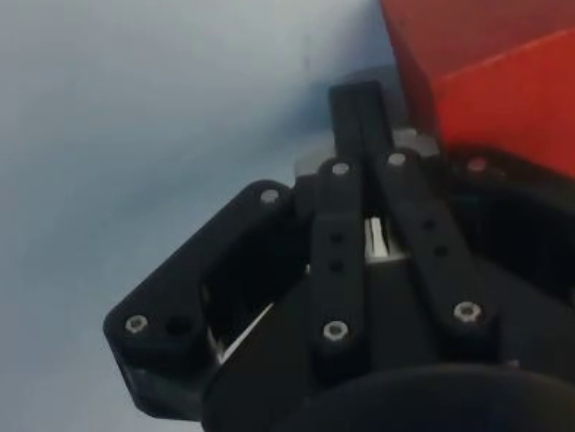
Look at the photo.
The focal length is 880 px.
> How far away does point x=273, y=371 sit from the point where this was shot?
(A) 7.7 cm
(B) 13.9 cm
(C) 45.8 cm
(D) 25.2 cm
B
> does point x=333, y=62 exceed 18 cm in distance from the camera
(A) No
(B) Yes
B
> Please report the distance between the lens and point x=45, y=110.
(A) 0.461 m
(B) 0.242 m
B
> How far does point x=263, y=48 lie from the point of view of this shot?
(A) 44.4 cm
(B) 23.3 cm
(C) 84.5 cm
B
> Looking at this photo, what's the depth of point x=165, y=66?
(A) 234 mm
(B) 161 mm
A
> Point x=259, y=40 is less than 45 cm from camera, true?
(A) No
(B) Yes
B
